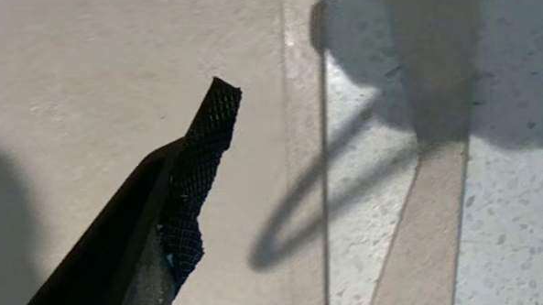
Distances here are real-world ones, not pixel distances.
> Checking: how far is the spot at pixel 127,71 from the spot at pixel 224,292?
Somewhere around 3.7 inches.
> I want to know how far the spot at pixel 304,304 is from the camera.
9.2 inches, roughly.
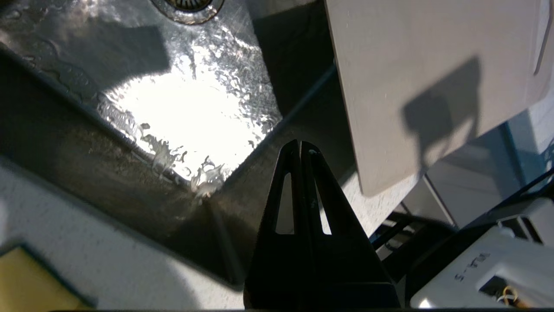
> Checking: how far is the spot at pixel 246,99 from the board at pixel 416,78?
Somewhere around 10.4 inches.
> I want to know how far the board at pixel 416,78 is from the camera.
13.5 inches, roughly.
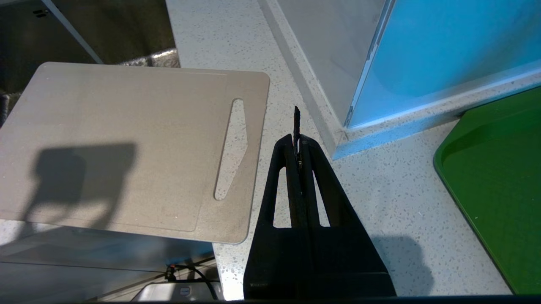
> Checking: how far is the green tray at pixel 498,177 from the cutting board at pixel 127,139?
Somewhere around 19.1 inches.
> I want to know how far the green tray at pixel 498,177 is from the camera.
13.1 inches, roughly.
